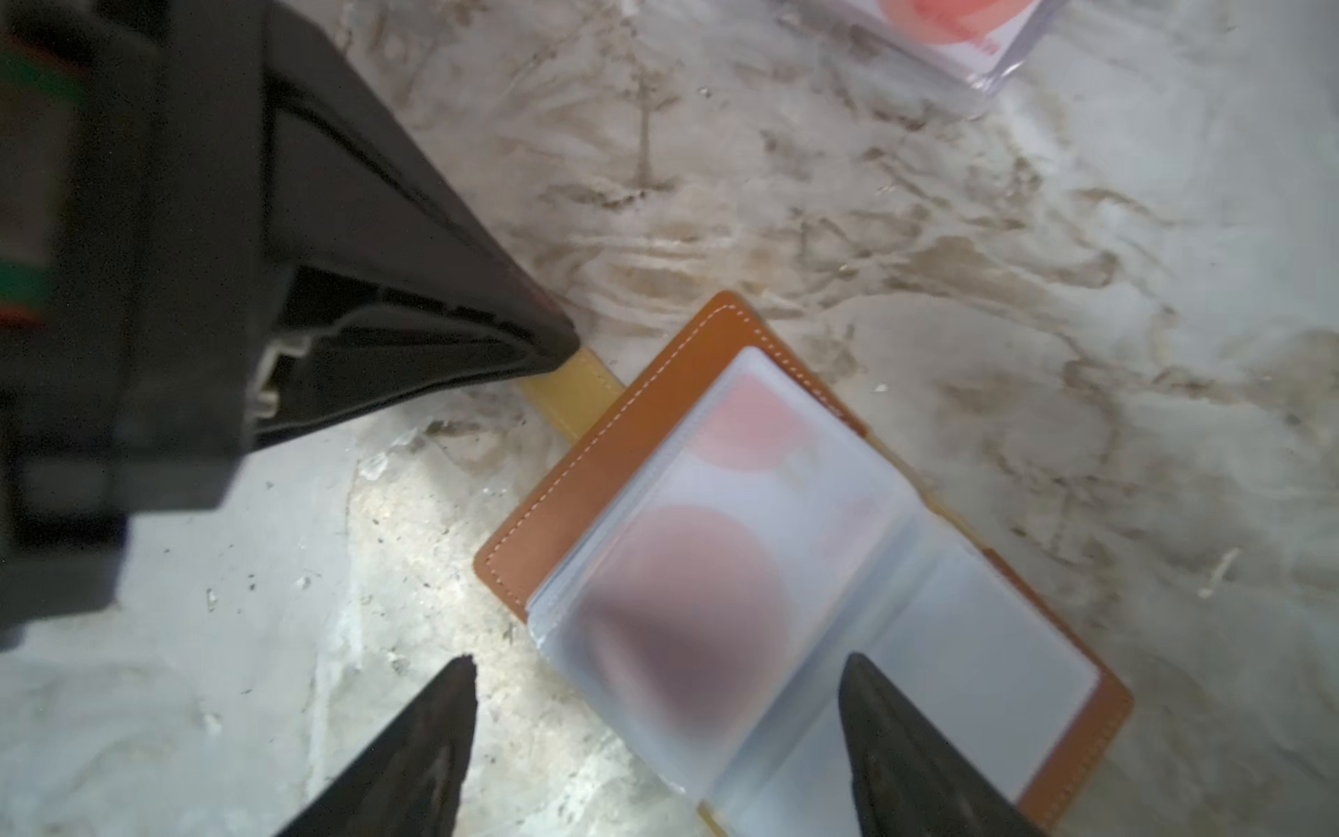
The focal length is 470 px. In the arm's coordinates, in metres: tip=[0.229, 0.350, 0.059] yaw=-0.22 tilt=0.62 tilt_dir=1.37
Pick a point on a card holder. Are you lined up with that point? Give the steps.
Card holder: pixel (573, 500)
Spot straight below the gripper: (656, 638)
Offset right in the picture ≈ -0.023 m
Offset up in the picture ≈ 0.034 m
Picture right, in the arm's axes = (cos(yaw), sin(yaw)) = (cos(-0.22), sin(-0.22)) = (0.976, -0.218)
Picture up, in the arm's axes = (-sin(yaw), cos(yaw)) = (0.218, 0.976)
Move = offset right × picture right + offset up × picture up = -0.023 × (0.976, -0.218) + 0.034 × (0.218, 0.976) = (-0.015, 0.038) m
Goal = tip + move = (0.229, 0.350) + (-0.015, 0.038) = (0.214, 0.388) m
Length of the move = √((-0.015)² + 0.038²) = 0.041 m
Lined up (within 0.02 m)? 0.041 ≥ 0.02, so no
